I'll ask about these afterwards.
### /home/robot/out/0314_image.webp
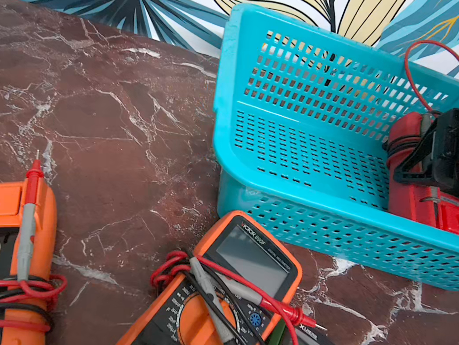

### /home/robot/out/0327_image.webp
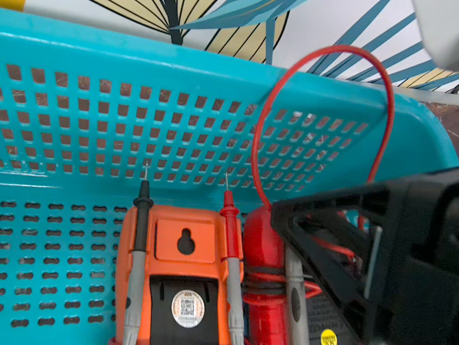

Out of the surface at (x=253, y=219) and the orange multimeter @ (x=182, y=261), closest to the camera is the orange multimeter @ (x=182, y=261).
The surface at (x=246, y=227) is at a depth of 21 centimetres.
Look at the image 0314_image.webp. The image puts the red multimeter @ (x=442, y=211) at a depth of 32 centimetres.
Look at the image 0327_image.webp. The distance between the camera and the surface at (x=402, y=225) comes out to 11 centimetres.
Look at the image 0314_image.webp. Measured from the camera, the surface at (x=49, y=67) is 35 centimetres away.
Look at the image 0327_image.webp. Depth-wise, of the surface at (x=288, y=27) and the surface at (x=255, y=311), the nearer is the surface at (x=255, y=311).
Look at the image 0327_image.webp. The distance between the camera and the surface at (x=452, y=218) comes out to 10 centimetres.
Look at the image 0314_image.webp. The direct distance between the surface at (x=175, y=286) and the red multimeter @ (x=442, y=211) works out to 27 centimetres.
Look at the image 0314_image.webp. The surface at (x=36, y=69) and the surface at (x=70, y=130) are 10 centimetres apart.
